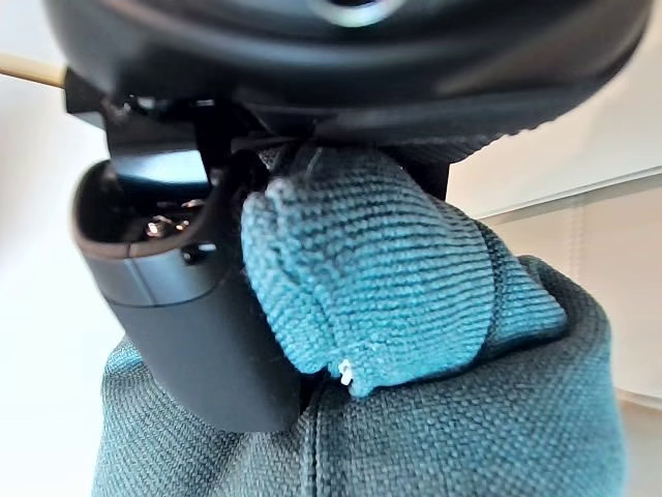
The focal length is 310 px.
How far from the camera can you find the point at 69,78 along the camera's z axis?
0.190 ft

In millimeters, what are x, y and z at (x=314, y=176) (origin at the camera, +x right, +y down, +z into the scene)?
(-4, -14, 56)

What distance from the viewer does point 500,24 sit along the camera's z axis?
0.04 meters

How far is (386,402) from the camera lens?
62mm

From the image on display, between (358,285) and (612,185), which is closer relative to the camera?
(358,285)

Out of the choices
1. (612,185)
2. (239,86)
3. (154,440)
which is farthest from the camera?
(612,185)

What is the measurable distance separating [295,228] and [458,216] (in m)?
0.04

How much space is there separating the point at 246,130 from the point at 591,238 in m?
0.36

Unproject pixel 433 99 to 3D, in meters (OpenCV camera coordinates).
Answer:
(0.016, -0.025, 0.052)

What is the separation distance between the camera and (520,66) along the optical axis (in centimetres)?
4.8

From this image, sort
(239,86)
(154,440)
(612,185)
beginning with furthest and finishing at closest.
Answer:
(612,185) > (154,440) > (239,86)

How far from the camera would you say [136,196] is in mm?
61

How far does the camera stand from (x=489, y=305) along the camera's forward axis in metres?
0.06

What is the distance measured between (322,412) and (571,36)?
7.8cm

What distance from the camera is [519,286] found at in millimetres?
66

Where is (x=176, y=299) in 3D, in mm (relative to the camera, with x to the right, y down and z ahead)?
(-29, 8, 56)

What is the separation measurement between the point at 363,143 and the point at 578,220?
0.35m

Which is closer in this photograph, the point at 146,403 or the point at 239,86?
the point at 239,86

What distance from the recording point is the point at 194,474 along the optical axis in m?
0.07

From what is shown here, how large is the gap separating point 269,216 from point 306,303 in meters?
0.02

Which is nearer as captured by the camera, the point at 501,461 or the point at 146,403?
the point at 501,461

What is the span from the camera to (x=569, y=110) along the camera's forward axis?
0.06m
